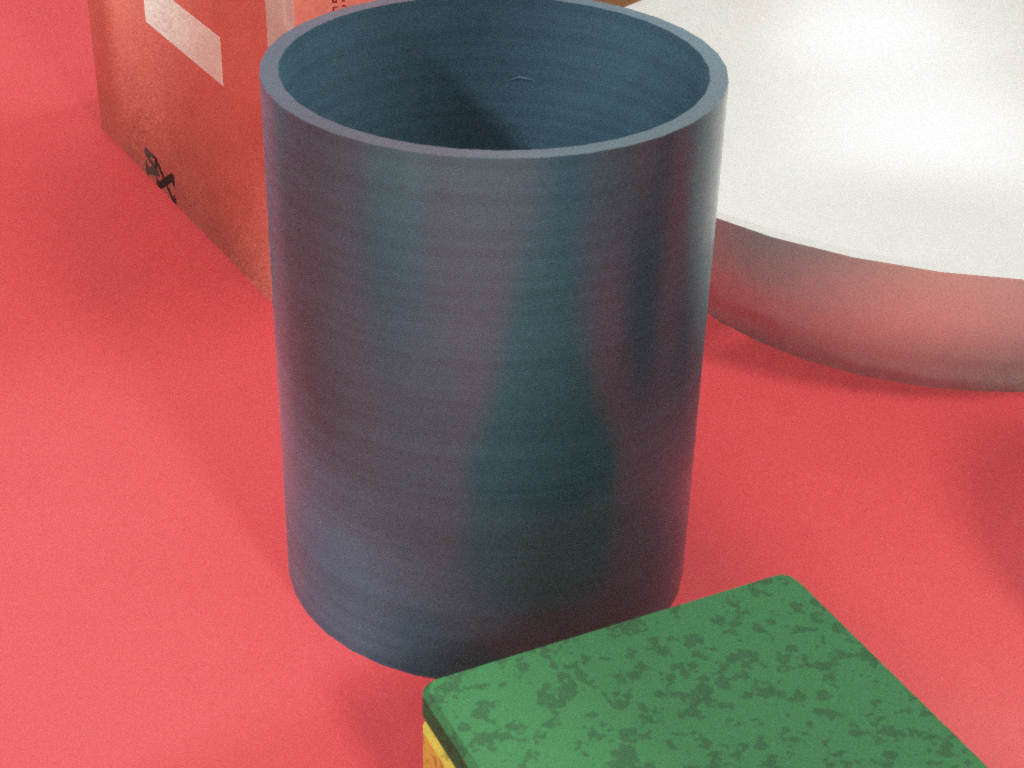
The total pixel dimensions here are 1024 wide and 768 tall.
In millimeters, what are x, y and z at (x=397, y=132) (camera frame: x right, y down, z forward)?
(-22, -47, 315)

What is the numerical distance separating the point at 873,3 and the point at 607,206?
25.8 cm

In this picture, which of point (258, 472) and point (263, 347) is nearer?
point (258, 472)

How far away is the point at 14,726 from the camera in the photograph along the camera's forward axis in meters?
0.284

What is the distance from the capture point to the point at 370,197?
0.826ft

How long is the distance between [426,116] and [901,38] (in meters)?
0.215

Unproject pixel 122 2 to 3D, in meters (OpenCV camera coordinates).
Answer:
(-0.106, -0.104, 0.455)

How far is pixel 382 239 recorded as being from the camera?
255 mm

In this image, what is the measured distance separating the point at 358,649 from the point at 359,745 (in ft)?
0.077

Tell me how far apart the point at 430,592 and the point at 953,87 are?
0.267 meters

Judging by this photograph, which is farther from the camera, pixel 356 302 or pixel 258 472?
pixel 258 472

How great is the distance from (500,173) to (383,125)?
0.242 ft

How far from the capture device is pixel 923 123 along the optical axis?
0.477m

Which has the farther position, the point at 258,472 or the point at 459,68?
the point at 258,472

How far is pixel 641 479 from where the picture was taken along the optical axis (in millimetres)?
285

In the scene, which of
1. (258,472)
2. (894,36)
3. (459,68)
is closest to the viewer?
(459,68)

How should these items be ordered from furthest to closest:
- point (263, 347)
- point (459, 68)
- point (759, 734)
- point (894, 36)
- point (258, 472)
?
point (894, 36), point (263, 347), point (258, 472), point (459, 68), point (759, 734)

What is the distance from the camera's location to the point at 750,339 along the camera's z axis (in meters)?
0.403

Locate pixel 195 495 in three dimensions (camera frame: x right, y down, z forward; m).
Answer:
(-0.065, 0.023, 0.343)

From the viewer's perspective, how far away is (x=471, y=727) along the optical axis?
0.809 feet

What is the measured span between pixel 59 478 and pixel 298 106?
0.124 metres

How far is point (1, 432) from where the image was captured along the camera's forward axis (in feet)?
1.185

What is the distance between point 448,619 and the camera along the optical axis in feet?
0.946
